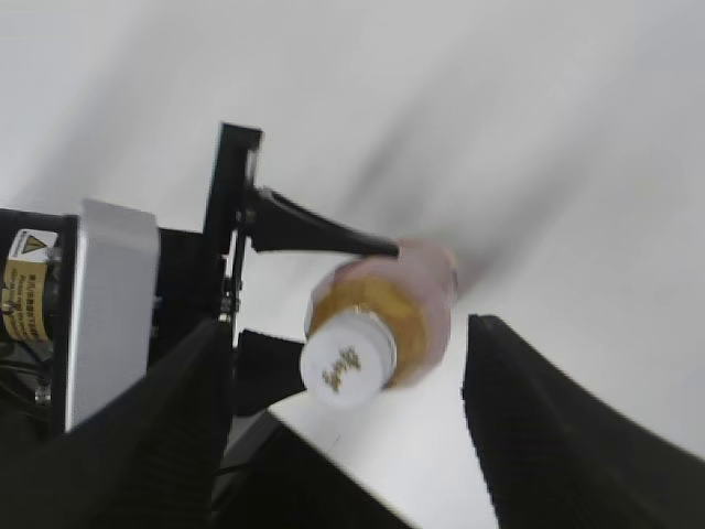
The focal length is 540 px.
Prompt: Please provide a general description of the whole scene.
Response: A small amber container with a white top and a pale label is positioned between the black fingers of a mechanical device on the left. The background is a plain, pale surface with soft shadows. Two blurred dark shapes, which appear to be gripper fingers, extend into view from the lower edge.

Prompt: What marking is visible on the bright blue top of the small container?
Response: The top is white rather than blue, and it bears a small brownish or gold-coloured marking.

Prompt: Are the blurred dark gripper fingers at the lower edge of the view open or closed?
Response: They are open.

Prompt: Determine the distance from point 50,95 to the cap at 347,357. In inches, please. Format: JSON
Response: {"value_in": 19.4}

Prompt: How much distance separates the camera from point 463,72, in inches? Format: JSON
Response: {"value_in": 16.4}

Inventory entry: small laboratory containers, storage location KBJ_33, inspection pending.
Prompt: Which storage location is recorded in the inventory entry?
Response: The recorded storage location is KBJ_33.

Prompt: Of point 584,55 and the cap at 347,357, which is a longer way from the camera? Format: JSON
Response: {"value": "point 584,55"}

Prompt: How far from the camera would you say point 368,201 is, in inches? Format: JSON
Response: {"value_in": 16.9}

